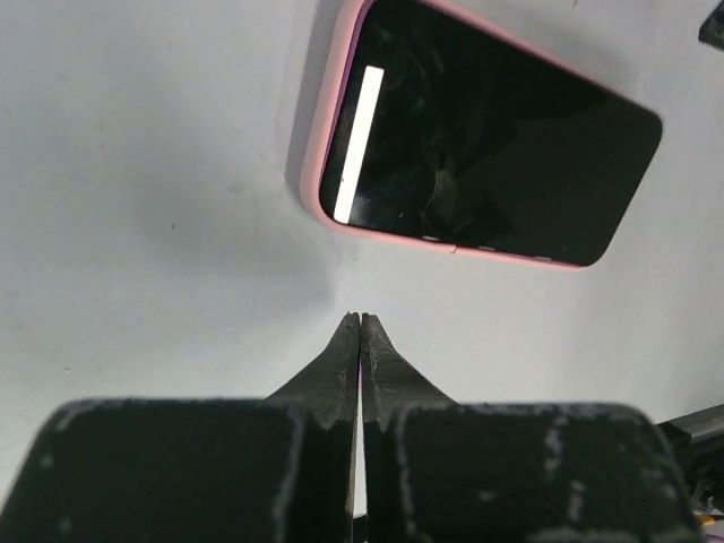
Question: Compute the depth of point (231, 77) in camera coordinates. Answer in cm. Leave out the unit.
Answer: 12.4

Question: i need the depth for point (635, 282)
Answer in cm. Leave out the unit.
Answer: 24.9

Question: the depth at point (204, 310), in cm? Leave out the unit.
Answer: 14.1

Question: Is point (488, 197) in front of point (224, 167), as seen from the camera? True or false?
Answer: false

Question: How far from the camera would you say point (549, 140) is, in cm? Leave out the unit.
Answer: 17.0

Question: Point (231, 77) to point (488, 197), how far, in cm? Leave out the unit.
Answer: 9.7

